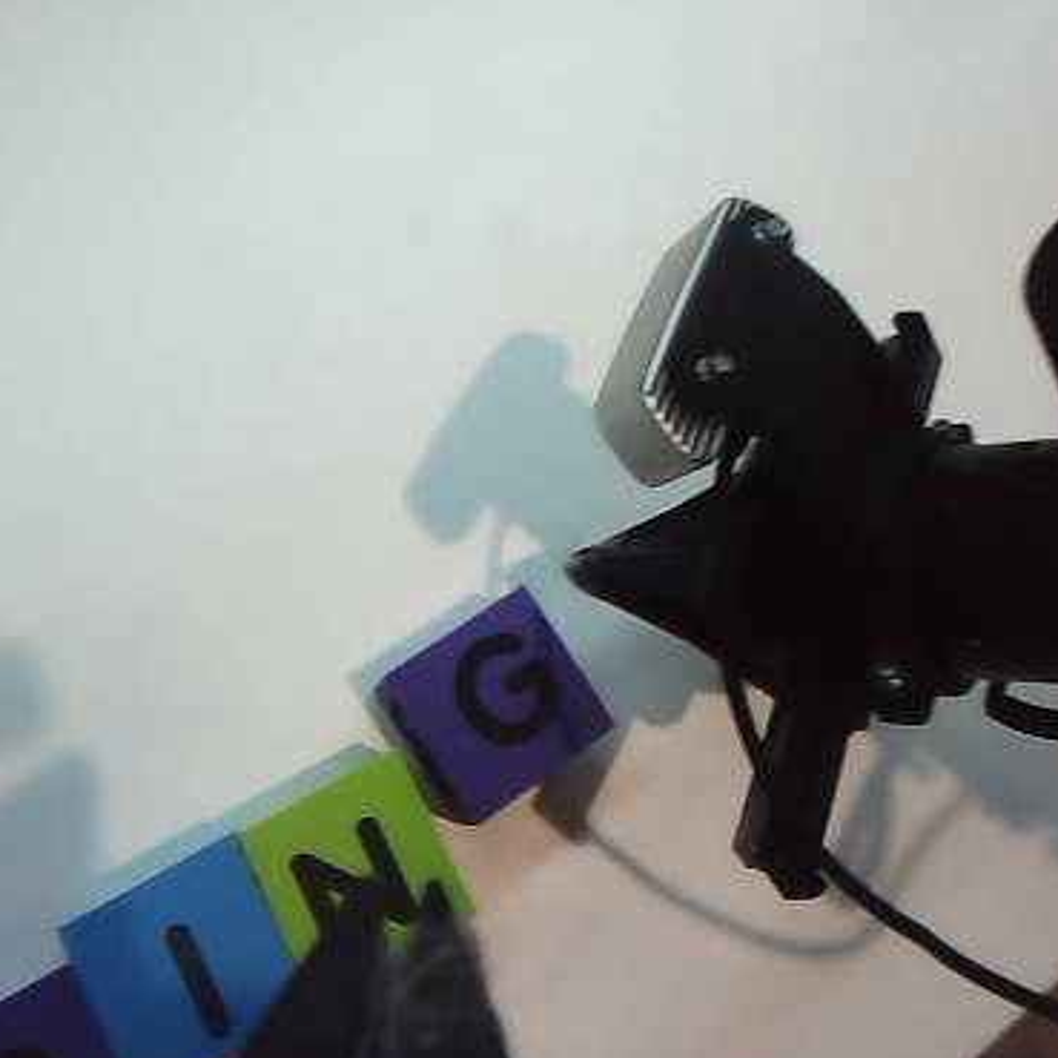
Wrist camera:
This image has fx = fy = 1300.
In a swap of the blue block at column 184, row 959 and the purple block at column 494, row 706, is the blue block at column 184, row 959's trip across the image toward the right or left?
Right
With the camera looking straight north, which compass direction, east or west, leads from the purple block at column 494, row 706 toward the blue block at column 184, row 959?
West
